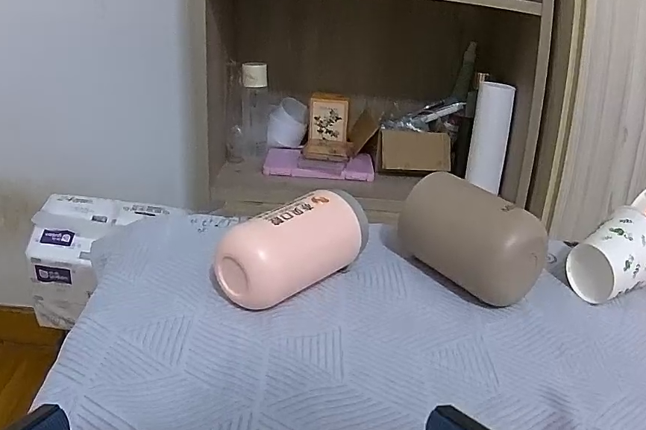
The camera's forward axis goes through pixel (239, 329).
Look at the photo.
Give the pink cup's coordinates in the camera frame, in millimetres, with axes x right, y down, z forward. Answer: [36, -22, 370]
